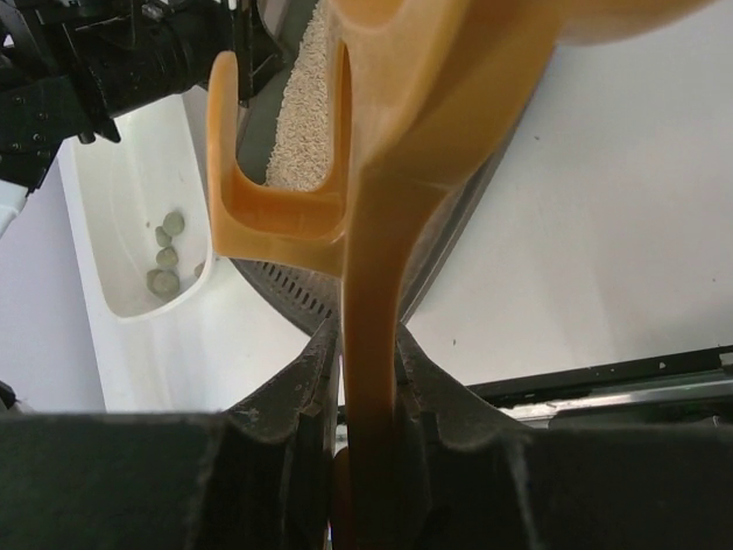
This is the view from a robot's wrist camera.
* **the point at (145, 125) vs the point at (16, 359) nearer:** The point at (145, 125)
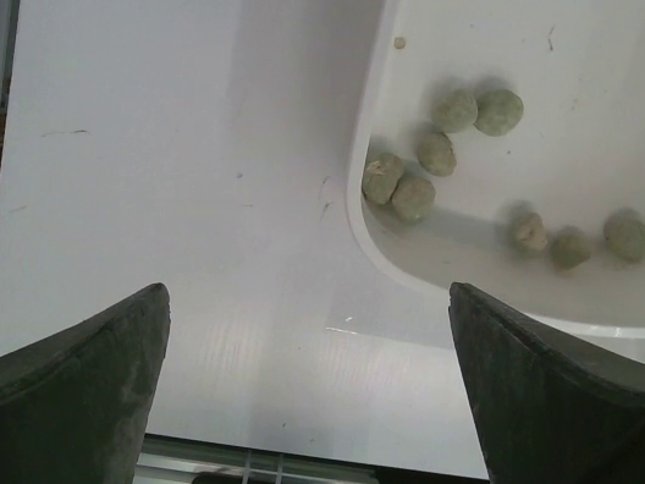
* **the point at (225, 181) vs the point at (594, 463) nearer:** The point at (594, 463)
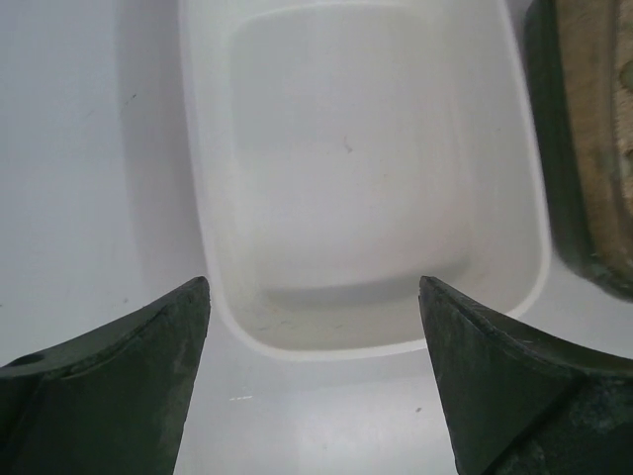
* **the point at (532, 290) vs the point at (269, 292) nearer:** The point at (532, 290)
